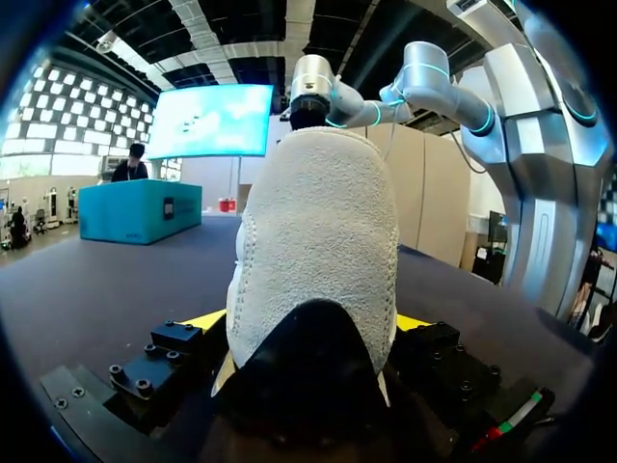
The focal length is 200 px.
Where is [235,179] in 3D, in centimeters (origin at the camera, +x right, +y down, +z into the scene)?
(-87.1, -68.8, 232.9)

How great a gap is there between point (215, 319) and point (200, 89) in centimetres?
187.5

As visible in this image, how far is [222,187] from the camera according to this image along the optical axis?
2343mm

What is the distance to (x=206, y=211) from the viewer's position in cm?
177.8

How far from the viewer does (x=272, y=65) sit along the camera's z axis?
347.3 centimetres

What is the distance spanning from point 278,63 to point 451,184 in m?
4.430

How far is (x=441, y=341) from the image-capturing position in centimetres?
6.1

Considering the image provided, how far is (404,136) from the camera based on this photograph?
205.5 centimetres

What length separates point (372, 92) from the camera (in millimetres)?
4057

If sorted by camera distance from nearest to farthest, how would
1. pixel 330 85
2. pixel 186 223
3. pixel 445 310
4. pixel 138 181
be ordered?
pixel 445 310 < pixel 138 181 < pixel 330 85 < pixel 186 223

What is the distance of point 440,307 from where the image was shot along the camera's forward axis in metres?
0.185

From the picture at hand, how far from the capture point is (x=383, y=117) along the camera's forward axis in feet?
2.053

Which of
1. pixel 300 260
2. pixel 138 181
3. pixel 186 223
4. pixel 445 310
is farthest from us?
pixel 186 223

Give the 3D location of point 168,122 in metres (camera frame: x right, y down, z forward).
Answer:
(-1.133, -0.933, 1.186)

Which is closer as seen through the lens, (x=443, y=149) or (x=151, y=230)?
(x=151, y=230)

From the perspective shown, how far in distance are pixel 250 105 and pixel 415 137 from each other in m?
1.930

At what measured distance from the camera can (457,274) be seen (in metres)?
0.295

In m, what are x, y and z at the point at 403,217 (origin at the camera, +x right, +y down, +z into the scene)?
(1.154, -0.222, 2.242)

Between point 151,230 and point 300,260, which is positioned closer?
point 300,260

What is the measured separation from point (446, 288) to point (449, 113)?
0.446 metres

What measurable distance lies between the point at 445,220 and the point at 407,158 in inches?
37.88

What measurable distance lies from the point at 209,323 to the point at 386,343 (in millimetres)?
76

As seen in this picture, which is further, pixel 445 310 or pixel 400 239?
pixel 400 239
